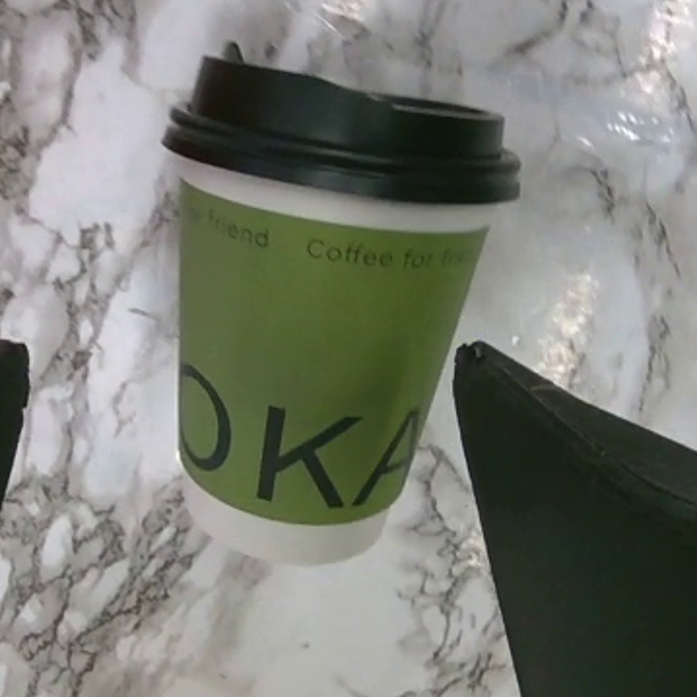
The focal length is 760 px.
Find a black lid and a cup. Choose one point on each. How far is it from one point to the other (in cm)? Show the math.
Black lid: at (259, 121), depth ≈ 16.2 cm
Cup: at (336, 206), depth ≈ 15.8 cm
Offset across the image ≈ 2.5 cm
Depth offset = 16.2 − 15.8 = 0.4 cm
Straight-line distance = √(offset across the image² + depth offset²) = √(2.5² + 0.4²) = 2.5 cm
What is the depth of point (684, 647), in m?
0.07
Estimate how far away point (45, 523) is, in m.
0.27
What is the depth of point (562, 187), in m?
0.24
